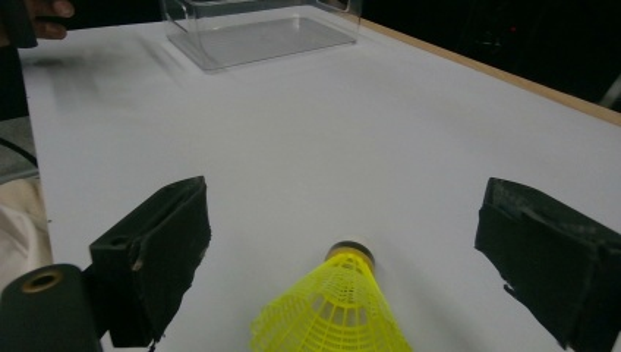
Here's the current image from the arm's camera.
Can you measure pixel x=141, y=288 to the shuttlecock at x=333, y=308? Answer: around 11.7cm
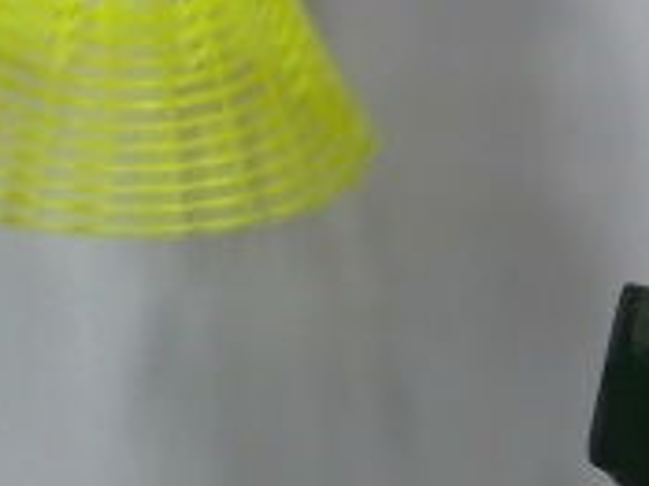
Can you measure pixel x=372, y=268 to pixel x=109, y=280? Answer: around 6.4cm
